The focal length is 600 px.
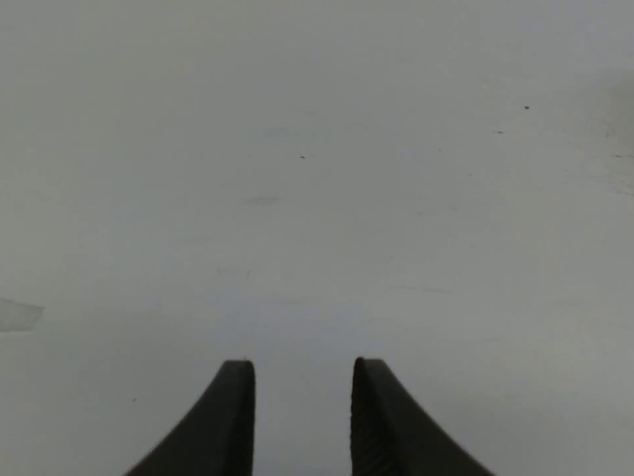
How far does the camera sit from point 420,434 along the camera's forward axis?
8.7cm

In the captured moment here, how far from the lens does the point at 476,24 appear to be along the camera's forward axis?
55.7cm

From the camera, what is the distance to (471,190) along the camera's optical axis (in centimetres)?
37.1

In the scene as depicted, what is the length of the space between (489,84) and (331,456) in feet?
1.122

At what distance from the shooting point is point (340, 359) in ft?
0.874

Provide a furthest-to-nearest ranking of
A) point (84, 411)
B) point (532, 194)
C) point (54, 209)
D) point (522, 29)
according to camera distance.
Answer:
point (522, 29) → point (532, 194) → point (54, 209) → point (84, 411)

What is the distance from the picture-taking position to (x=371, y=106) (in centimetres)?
42.8

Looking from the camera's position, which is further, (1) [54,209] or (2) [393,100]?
(2) [393,100]

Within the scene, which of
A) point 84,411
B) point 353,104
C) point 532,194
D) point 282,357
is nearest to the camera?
point 84,411

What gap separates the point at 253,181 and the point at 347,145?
0.240ft

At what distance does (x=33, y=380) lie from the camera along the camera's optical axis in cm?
23.7

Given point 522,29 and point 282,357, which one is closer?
point 282,357

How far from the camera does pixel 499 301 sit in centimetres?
30.6

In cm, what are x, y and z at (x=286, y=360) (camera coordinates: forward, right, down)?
(26.2, -1.4, 5.4)

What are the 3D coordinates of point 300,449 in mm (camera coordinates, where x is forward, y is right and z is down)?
(233, -6, 83)

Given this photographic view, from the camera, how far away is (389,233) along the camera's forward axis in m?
0.332

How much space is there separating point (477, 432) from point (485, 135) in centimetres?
23.2

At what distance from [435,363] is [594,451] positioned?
0.071 metres

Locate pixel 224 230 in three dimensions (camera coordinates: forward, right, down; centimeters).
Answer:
(31.6, -4.9, -0.4)

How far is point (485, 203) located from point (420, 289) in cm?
8.9

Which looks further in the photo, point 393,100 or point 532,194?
point 393,100

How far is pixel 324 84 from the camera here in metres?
0.439

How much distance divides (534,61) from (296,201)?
0.945ft
